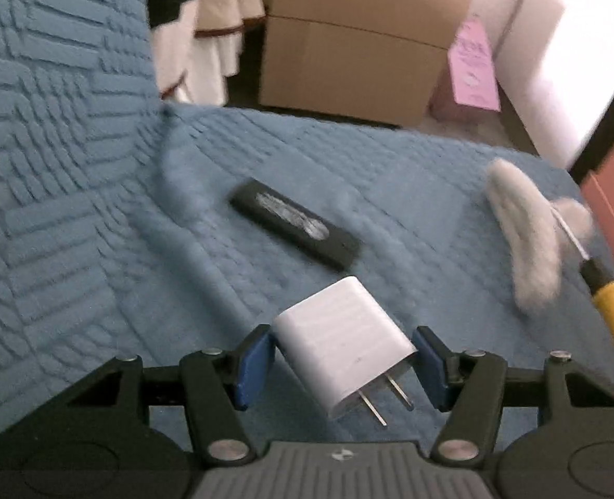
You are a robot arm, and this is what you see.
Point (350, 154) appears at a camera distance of 27.5 centimetres.
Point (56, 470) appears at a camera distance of 4.9 centimetres.
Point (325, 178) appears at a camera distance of 25.7 centimetres.
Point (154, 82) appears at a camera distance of 25.3 centimetres.
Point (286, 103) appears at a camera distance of 89.3 centimetres.
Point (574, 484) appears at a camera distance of 4.2 centimetres.
